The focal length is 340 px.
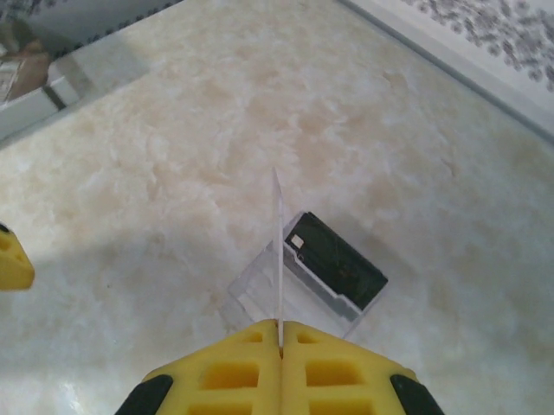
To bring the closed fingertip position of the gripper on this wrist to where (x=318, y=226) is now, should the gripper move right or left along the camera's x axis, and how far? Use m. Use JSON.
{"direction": "right", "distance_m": 0.037}

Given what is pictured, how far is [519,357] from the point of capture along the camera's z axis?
0.314 metres

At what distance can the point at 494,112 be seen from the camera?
1.466 feet

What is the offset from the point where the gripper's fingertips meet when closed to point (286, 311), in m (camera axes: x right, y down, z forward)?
(0.009, 0.065, 0.245)

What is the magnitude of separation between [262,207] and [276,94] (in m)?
0.178

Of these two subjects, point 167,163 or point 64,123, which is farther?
point 64,123

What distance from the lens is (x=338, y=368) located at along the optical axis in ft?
0.233

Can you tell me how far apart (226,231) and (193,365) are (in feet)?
1.037

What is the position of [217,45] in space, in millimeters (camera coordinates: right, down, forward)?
(-92, -257, 525)

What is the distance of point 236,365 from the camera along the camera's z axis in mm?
71

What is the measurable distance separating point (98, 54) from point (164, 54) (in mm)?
106

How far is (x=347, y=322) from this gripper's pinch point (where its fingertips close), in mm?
258

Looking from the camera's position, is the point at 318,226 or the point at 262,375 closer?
the point at 262,375

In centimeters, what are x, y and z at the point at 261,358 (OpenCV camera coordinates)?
(-0.3, 3.1, 7.0)

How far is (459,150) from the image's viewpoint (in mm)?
421

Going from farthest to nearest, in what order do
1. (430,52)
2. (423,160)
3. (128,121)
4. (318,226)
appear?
(430,52)
(128,121)
(423,160)
(318,226)

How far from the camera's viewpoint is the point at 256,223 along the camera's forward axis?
1.260ft

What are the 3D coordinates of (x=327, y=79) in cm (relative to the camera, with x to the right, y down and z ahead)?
(7.2, -18.8, 48.4)

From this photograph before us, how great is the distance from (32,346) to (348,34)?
0.574 metres

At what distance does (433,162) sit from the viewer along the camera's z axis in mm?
414

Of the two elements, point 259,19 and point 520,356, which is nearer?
point 520,356

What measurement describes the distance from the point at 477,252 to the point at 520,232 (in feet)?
0.191

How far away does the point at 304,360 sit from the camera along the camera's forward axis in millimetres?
70

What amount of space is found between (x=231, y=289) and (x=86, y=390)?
0.524ft

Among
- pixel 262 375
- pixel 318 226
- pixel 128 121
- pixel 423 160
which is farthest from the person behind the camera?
pixel 128 121

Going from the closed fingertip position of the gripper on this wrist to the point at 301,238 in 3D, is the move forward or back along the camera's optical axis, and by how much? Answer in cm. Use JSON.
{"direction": "forward", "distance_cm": 22.2}

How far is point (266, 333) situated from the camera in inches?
3.25
